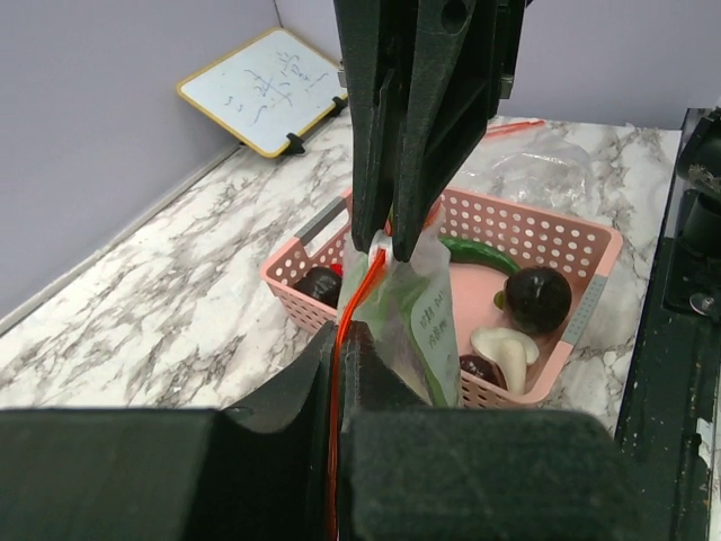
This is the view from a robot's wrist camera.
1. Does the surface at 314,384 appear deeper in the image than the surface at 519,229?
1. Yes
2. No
2. No
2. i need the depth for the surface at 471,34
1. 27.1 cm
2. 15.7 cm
2. 15.7 cm
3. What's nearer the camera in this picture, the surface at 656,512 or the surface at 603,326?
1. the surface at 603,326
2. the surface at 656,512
2. the surface at 656,512
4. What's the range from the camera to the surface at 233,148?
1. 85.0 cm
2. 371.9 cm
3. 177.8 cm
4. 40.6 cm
1. 85.0 cm
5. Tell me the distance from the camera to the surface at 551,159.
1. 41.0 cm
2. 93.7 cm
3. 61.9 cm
3. 61.9 cm
